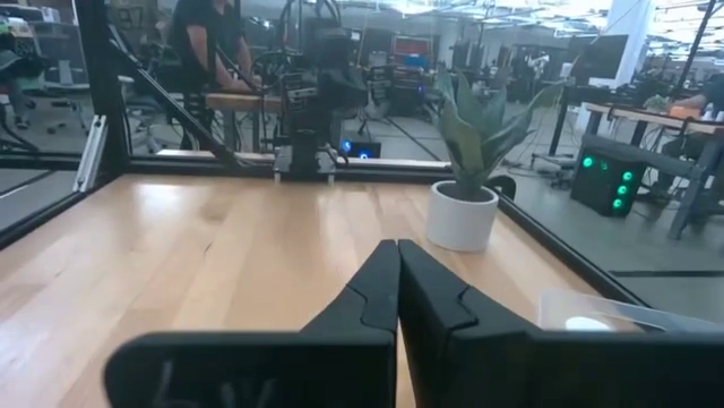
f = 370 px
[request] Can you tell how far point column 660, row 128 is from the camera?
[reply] about 3.375 m
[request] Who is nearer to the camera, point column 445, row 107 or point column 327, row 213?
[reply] point column 445, row 107
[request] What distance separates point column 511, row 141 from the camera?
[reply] about 0.463 m
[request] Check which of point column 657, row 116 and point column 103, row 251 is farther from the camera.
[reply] point column 657, row 116
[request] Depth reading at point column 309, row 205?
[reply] about 0.623 m
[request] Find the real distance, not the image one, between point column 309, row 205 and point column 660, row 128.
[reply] about 4.039 m
